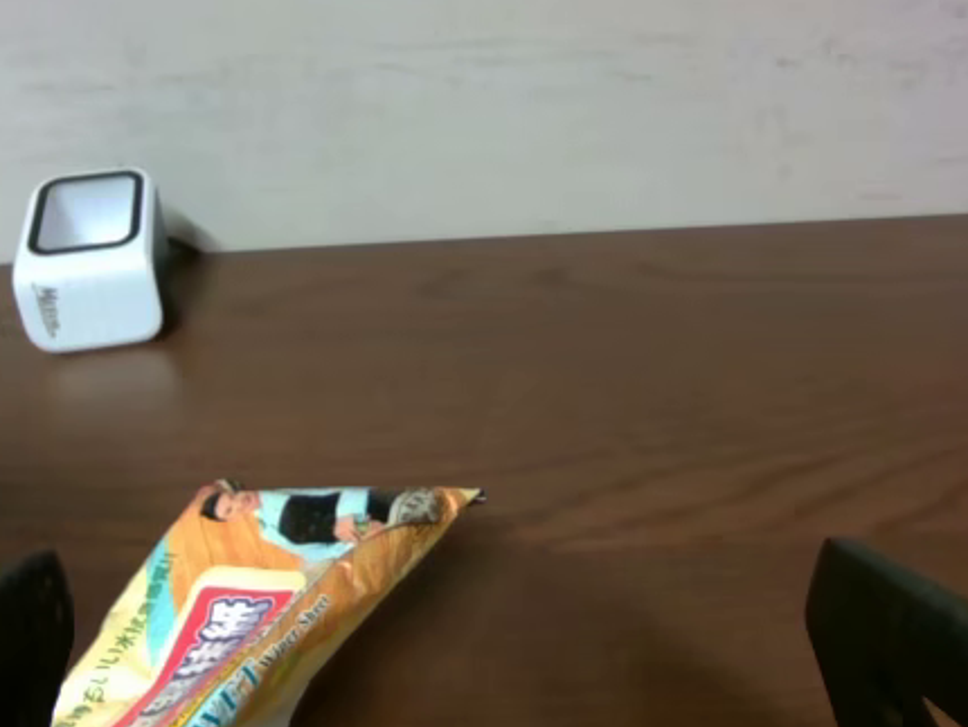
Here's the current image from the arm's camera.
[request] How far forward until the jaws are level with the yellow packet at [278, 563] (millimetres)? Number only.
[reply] 127
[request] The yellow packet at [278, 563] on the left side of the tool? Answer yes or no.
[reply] yes
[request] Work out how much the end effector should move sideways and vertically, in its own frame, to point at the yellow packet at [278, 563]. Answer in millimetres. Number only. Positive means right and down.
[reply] (-53, 102)
